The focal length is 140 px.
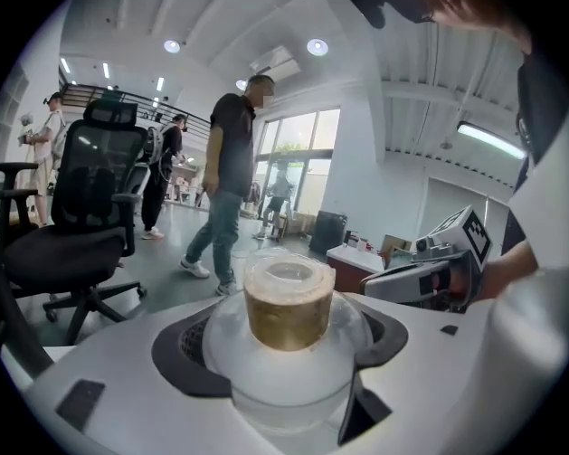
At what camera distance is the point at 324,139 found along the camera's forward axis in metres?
3.691

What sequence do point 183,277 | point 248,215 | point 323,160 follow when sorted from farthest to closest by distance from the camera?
point 248,215 > point 323,160 > point 183,277

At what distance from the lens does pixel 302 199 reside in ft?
13.686

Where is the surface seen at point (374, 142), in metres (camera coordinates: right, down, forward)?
(1.706, -1.608, 2.060)

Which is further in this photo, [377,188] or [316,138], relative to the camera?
[316,138]

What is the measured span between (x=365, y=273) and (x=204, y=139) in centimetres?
633.9

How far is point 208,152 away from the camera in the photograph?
631mm

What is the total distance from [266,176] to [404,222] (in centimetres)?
452.0

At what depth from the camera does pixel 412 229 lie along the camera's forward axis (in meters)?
2.276

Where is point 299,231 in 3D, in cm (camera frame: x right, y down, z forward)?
(43.7, 10.4, 386.3)

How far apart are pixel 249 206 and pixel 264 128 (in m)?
3.431

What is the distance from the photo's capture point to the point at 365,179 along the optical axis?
9.384 ft

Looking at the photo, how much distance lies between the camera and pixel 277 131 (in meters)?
4.735

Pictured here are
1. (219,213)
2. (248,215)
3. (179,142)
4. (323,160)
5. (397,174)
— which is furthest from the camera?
(248,215)

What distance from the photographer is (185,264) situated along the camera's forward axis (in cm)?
97.3

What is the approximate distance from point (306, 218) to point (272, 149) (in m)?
3.110

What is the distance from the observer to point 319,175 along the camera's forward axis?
3824 millimetres

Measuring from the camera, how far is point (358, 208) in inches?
116.70

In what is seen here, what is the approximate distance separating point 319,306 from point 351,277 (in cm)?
93.3

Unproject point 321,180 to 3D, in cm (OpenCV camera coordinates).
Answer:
(107.9, -137.3, 379.2)

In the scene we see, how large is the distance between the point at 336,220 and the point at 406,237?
1653 millimetres

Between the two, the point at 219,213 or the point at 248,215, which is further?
the point at 248,215

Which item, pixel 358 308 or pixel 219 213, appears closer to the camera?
pixel 358 308
